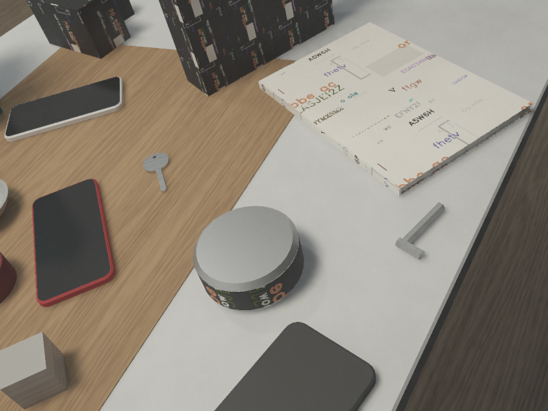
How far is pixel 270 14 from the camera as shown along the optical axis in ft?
2.067

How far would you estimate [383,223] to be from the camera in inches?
18.15

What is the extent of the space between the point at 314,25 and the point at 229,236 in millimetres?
353

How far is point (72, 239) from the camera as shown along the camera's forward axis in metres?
0.507

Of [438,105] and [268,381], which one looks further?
[438,105]

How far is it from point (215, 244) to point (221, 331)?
6.6 centimetres

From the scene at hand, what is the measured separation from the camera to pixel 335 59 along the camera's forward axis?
0.624 metres

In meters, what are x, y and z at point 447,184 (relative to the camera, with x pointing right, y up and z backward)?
(0.150, 0.018, -0.477)

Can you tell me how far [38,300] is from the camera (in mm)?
465

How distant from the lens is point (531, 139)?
1.470m

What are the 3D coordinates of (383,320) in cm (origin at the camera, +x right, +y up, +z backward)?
(7.9, -8.3, -39.9)

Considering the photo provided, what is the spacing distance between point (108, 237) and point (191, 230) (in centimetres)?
7.8

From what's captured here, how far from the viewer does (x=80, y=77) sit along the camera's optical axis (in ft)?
2.395

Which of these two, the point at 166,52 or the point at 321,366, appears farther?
the point at 166,52

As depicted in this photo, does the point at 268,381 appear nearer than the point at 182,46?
Yes

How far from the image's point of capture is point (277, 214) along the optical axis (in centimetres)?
44.3

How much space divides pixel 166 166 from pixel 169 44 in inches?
10.17
